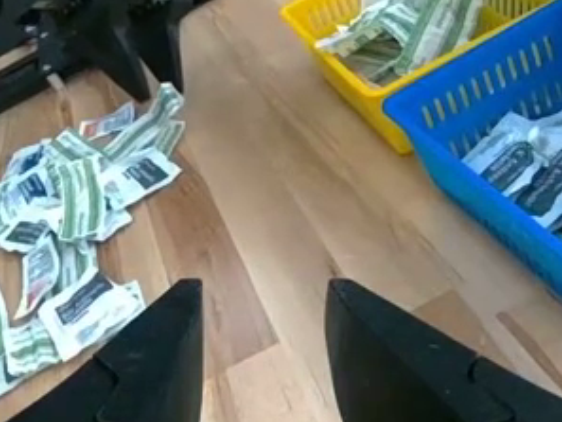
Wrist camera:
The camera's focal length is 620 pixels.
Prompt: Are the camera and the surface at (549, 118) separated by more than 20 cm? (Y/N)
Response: Y

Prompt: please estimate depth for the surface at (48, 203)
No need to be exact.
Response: 45 cm

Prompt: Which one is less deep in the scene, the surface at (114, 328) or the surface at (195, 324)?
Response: the surface at (195, 324)

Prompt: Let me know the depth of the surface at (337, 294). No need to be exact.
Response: 10 cm

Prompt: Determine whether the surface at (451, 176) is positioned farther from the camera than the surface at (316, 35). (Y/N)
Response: N

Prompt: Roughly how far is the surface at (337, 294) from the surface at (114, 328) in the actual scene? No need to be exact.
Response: 26 cm

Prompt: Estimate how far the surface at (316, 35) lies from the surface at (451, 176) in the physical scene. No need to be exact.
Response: 20 cm

